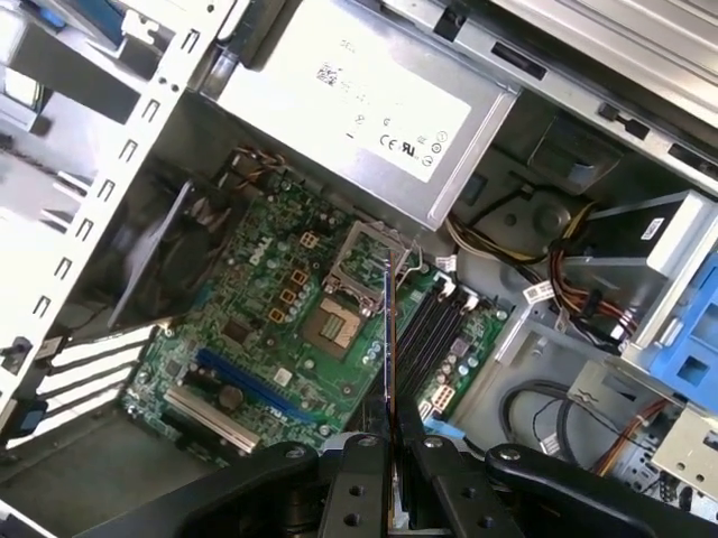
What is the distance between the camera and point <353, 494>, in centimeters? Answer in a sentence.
Along the camera's viewing axis, point <353, 494> is 9 centimeters out.

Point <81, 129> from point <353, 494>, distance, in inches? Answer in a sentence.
From point <81, 129> to point <353, 494> it is 16 inches.

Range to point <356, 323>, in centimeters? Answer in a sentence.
The distance from the camera to point <356, 323> is 36 centimeters.

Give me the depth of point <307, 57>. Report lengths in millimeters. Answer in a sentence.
Point <307, 57> appears at a camera distance of 218 millimeters.

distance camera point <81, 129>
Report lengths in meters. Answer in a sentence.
Point <81, 129> lies at roughly 0.38 meters from the camera.

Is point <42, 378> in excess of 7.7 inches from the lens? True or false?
true

